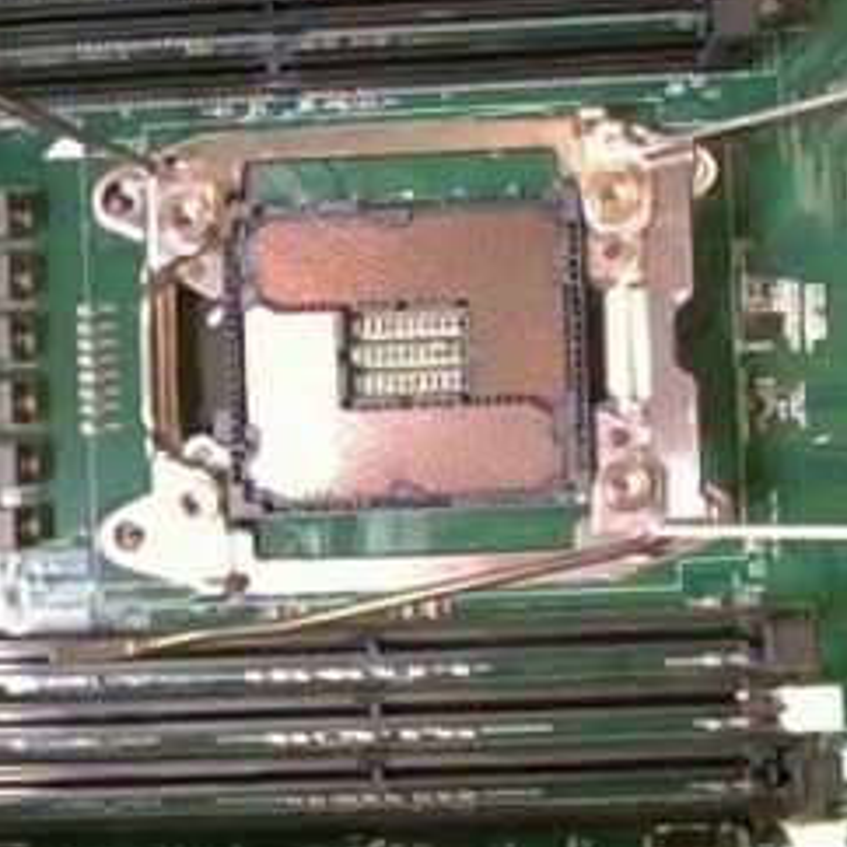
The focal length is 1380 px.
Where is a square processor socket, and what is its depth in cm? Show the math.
Position in the image: (414, 334)
Endpoints: (236, 357), (583, 344)
Apparent size = √((583 − 236)² + (357 − 344)²) = 347 px
Physical size ≈ 5.7 cm
Distance = focal length × physical size / apparent size = 1380 × 5.7 / 347 = 22.7 cm
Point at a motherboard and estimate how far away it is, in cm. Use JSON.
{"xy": [127, 607], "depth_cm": 22.8}
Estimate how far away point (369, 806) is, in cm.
22.5
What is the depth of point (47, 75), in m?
0.228
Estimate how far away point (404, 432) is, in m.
0.225
